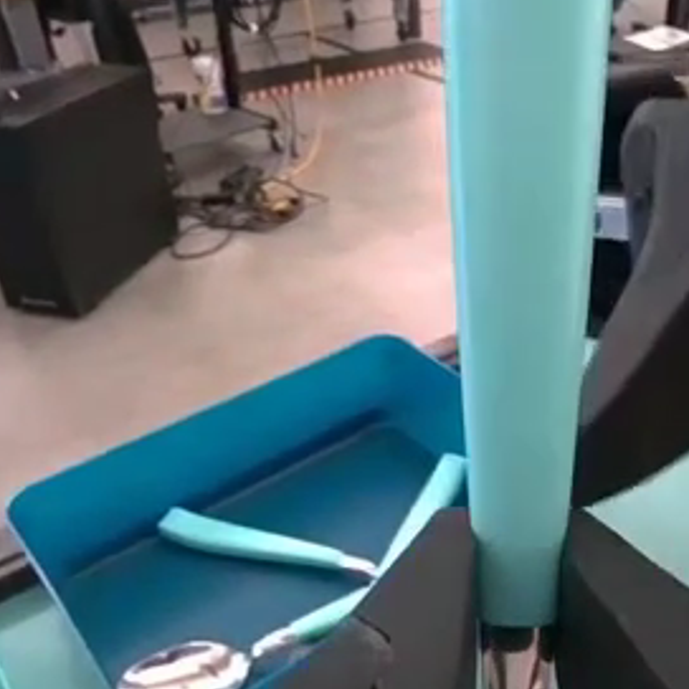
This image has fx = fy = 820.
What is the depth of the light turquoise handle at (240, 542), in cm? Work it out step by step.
Real span ≈ 11.2 cm
Endpoints: (161, 522), (345, 569)
Span in pixels = sqrt((345 - 161)^2 + (569 - 522)^2) = 190 px
Depth = focal length * real span / span in pixels = 820 * 11.2 / 190 = 48.3 cm
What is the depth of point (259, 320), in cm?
238.9
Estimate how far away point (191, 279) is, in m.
2.605
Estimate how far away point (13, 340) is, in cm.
234.9
